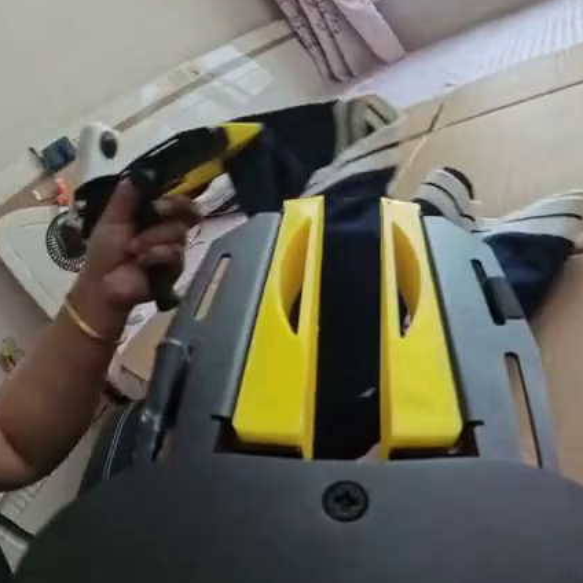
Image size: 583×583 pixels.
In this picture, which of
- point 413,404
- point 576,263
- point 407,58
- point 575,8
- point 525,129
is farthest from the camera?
point 407,58

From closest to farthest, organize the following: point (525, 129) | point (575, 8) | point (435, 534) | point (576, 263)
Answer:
point (435, 534), point (576, 263), point (525, 129), point (575, 8)

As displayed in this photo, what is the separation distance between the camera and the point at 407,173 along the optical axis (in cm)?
78.1

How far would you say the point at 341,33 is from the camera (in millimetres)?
2217

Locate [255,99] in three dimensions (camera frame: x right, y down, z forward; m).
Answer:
(-0.246, -1.154, 2.164)

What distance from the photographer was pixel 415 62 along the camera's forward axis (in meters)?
1.80

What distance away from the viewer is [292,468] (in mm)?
56

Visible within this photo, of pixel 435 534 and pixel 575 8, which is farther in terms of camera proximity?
pixel 575 8

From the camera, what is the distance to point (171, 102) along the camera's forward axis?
1.86 metres

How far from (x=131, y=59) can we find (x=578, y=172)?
7.129 ft

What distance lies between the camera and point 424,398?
68 mm

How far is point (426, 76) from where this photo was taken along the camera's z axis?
4.740ft

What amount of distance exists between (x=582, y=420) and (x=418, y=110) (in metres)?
1.09

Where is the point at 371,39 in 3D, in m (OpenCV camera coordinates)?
(0.501, -1.625, 2.109)

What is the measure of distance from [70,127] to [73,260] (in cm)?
84.0

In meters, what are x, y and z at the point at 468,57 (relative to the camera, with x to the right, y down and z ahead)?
(0.760, -0.993, 1.340)

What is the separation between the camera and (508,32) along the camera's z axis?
1310 millimetres

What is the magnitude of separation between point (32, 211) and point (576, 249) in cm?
184.0

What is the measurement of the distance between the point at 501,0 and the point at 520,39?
0.95m

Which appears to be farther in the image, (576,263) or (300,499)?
(576,263)

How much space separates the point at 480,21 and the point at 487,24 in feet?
0.55

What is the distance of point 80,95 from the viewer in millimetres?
1651

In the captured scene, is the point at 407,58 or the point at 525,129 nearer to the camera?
the point at 525,129
